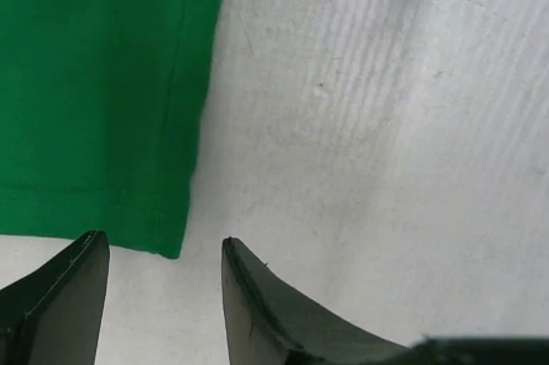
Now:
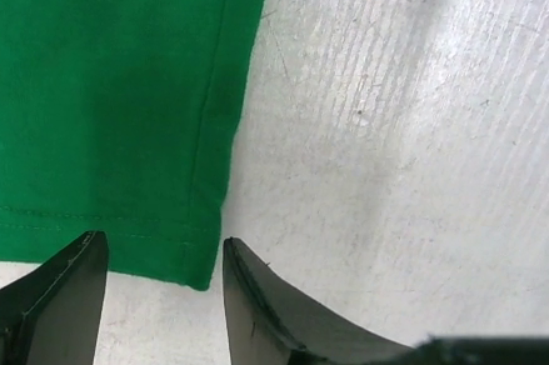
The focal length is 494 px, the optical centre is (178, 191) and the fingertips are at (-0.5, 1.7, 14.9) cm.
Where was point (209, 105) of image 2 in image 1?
[176, 80]
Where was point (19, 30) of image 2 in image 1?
out of view
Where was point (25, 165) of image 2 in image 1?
[5, 139]
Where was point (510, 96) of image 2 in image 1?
[462, 68]
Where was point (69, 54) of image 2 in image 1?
[43, 31]
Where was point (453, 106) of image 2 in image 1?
[409, 79]
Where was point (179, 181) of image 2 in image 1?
[149, 154]
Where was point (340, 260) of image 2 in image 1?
[308, 230]
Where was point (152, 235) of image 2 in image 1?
[125, 205]
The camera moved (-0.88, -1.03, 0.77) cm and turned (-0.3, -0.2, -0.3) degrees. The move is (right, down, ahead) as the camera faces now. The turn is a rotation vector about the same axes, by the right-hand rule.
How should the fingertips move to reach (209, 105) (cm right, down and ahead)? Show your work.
Same point in image 1: (176, 80)
Lens distortion: small
With the camera's turn undone = (176, 80) rotated by (0.3, 0.2, 0.3) degrees = (178, 77)
Disparity in x = 178 - 209 = -31 px
Pixels from centre = 178 - 178 = 0 px
Depth = (focal length * move right - pixels from centre * move ahead) / disparity = (494 * (-0.88) - 0 * 0.77) / (-31) = (-434.72 - 0) / (-31) = -434.72 / (-31) = 14.0 cm
Right of the camera = (x - centre x) * depth / focal length = (209 - 178) * 14.0 / 494 = 0.9 cm
Down from the camera = (y - centre y) * depth / focal length = (105 - 191) * 14.0 / 494 = -2.4 cm
From the fingertips = (right, down, depth) - fingertips = (0.9, -2.4, 14.0) - (-0.5, 1.7, 14.9) = (1.4, -4.1, -0.9) cm
Between the fingers? no
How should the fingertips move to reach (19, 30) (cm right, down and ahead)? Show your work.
Same point in image 1: out of view, so can't triangulate
Estimated depth ~ 14.4 cm
Right of the camera = (x - centre x) * depth / focal length = (19 - 178) * 14.4 / 494 = -4.6 cm
Down from the camera = (y - centre y) * depth / focal length = (30 - 191) * 14.4 / 494 = -4.7 cm
From the fingertips = (right, down, depth) - fingertips = (-4.6, -4.7, 14.4) - (-0.5, 1.7, 14.9) = (-4.1, -6.4, -0.5) cm
Between the fingers? no
